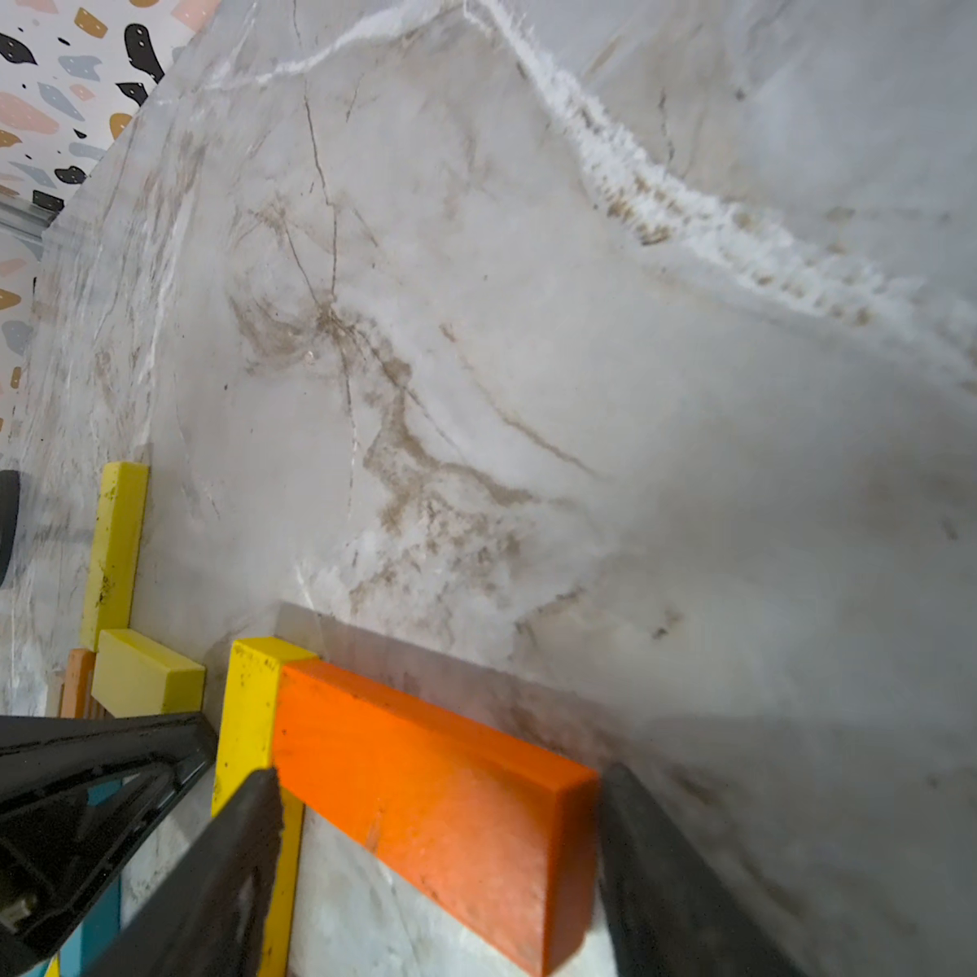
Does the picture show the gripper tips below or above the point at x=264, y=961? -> Above
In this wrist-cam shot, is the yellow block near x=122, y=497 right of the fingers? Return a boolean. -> False
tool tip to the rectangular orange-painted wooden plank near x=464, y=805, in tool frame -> 0.2 inches to the right, 0.3 inches down, 0.2 inches forward
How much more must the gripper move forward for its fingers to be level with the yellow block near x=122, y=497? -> Roughly 7.2 inches
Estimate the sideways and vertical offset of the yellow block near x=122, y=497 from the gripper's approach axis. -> 6.4 inches to the left, 1.6 inches down
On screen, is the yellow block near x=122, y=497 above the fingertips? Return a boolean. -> True
